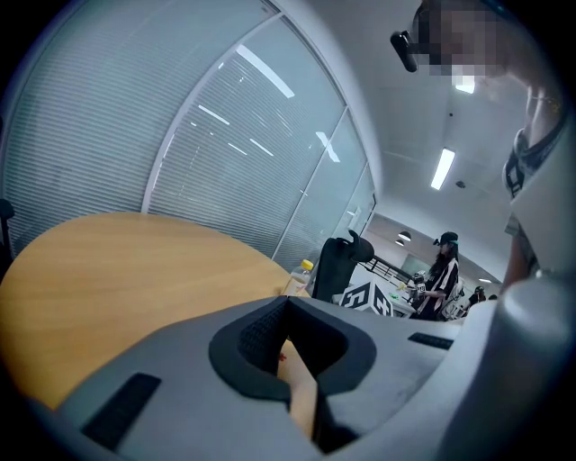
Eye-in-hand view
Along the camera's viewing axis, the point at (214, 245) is 0.61 metres out.
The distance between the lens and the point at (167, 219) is 0.59 metres.
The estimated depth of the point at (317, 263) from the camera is 2.14 metres.
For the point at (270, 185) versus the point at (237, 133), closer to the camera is the point at (237, 133).
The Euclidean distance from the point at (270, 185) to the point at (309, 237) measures 0.87 metres.
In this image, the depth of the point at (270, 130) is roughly 0.80 metres.
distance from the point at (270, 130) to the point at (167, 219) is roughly 0.84 metres
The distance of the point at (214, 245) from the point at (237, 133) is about 0.66 metres.
